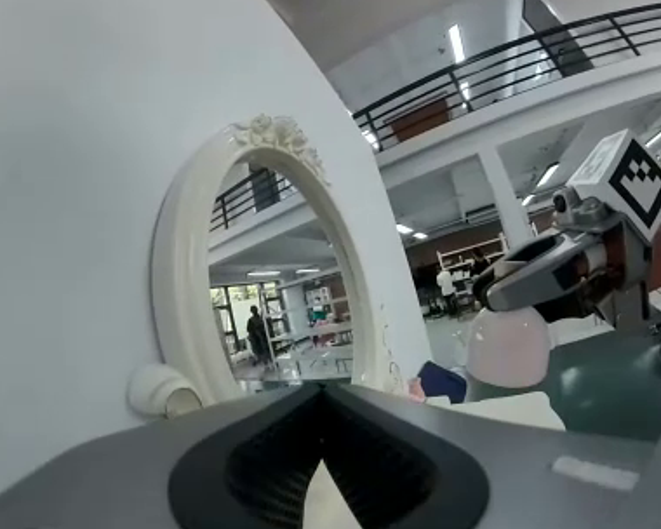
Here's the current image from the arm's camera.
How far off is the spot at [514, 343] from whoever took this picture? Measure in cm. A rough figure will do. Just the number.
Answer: 20
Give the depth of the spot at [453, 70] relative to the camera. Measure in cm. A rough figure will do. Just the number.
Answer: 279
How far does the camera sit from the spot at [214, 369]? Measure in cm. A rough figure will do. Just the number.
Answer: 25
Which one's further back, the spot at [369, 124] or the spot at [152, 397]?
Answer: spot at [369, 124]
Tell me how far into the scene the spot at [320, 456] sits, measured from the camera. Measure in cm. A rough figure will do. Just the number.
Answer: 10
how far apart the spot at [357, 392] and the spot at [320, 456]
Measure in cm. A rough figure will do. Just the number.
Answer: 4
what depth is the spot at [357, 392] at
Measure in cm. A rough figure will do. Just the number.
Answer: 10
